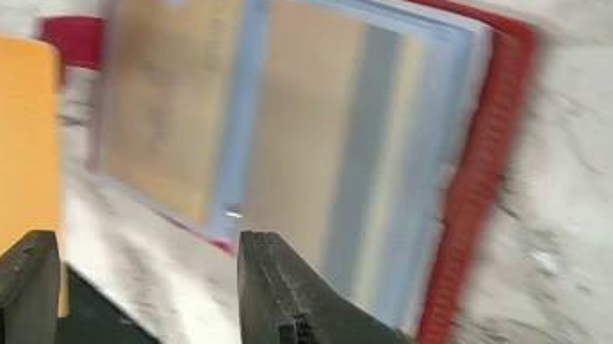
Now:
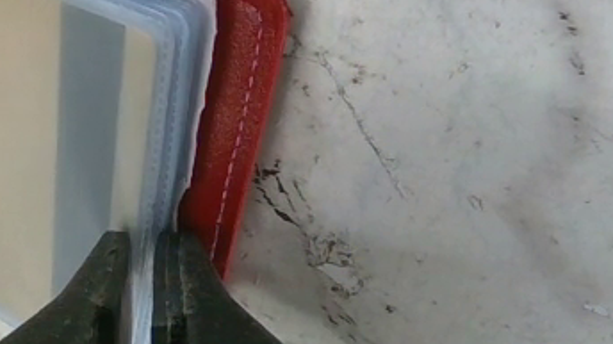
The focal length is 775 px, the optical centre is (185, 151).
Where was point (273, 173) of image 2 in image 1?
[503, 178]
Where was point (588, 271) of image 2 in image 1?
out of view
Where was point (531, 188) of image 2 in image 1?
out of view
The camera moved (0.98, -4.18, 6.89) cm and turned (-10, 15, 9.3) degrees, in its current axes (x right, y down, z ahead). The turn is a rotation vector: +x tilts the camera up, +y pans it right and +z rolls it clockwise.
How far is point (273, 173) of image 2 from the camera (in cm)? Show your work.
Same point in image 1: (503, 178)
Lens distortion: small
Without the rotation = (503, 178) rotated by (10, -15, -9.3) degrees = (277, 11)
Disparity in y = 11 - 173 = -162 px
Pixels from centre = 11 - 151 = -140 px
Depth = (focal length × move down - pixels from centre × move ahead) / disparity = (775 × (-4.18) - (-140) × 6.89) / (-162) = (-3239.5 - (-964.6)) / (-162) = -2274.9 / (-162) = 14.0 cm
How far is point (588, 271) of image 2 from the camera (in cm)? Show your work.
Same point in image 1: out of view, so can't triangulate
Estimated depth ≈ 11.9 cm
